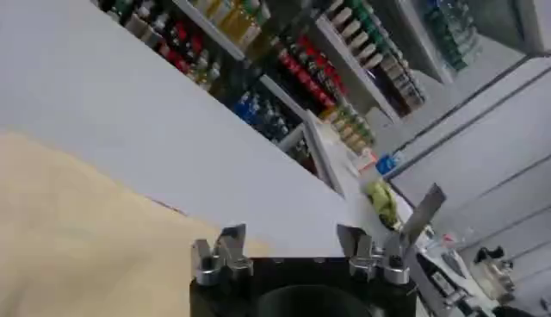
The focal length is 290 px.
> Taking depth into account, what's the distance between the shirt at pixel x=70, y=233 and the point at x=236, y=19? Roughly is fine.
Straight line: 1179 mm.
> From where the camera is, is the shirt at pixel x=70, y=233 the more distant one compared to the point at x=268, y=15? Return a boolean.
false
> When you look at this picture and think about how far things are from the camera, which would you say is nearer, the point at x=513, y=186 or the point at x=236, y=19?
The nearer one is the point at x=236, y=19.
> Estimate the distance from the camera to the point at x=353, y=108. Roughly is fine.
Depth: 1599 mm.
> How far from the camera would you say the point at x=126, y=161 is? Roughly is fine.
Looks like 306 mm.
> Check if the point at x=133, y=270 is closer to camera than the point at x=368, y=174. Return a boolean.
true
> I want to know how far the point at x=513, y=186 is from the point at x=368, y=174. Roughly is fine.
Close to 2956 mm.
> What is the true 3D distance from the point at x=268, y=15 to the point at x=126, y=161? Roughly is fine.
Around 1118 mm, point to point.
